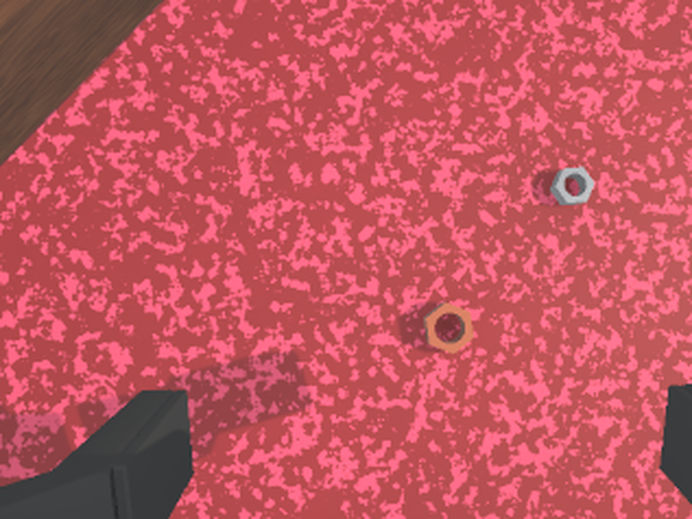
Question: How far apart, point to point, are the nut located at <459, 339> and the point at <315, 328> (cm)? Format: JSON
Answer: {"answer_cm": 5.3}

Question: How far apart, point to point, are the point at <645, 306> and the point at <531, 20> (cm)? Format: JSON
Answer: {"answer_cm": 11.8}

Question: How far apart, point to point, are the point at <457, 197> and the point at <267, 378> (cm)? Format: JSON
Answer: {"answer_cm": 9.7}

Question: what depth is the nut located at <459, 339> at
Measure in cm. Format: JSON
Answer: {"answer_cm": 19.0}

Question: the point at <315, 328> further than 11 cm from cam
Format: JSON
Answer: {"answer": true}

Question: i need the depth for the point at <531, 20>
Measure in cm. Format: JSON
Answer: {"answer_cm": 20.2}

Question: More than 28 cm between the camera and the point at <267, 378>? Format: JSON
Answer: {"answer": false}

